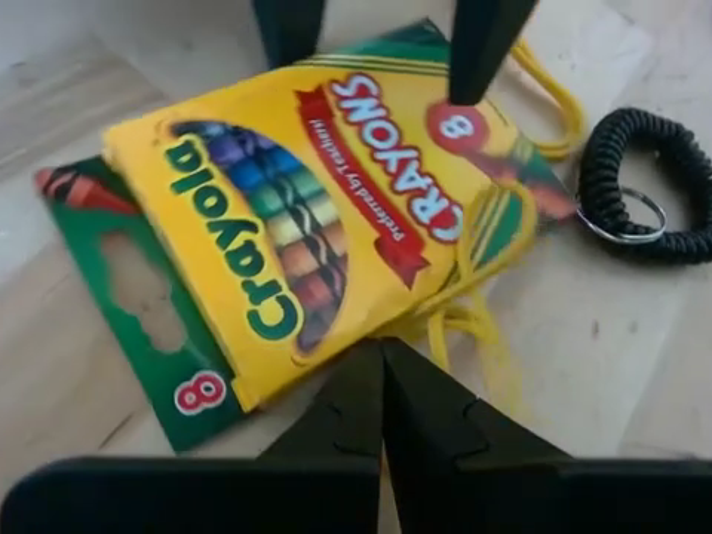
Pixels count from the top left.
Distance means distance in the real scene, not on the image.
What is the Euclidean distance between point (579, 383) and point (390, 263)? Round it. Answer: 5 centimeters.
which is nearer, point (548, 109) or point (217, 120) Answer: Point (217, 120).
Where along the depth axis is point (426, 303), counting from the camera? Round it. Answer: 10 centimeters.
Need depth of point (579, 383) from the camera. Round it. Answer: 11 centimeters.
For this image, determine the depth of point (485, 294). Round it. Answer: 11 centimeters.
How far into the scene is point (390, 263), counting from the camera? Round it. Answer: 10 centimeters.
